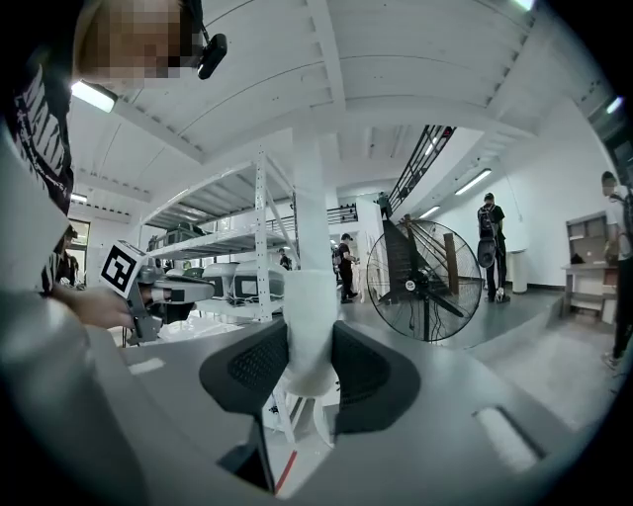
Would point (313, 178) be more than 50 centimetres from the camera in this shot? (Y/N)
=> Y.
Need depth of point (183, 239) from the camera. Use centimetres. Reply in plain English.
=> That's 103.3 centimetres.
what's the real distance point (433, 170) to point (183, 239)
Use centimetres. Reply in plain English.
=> 414.6 centimetres
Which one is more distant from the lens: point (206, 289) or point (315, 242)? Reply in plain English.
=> Looks like point (315, 242).
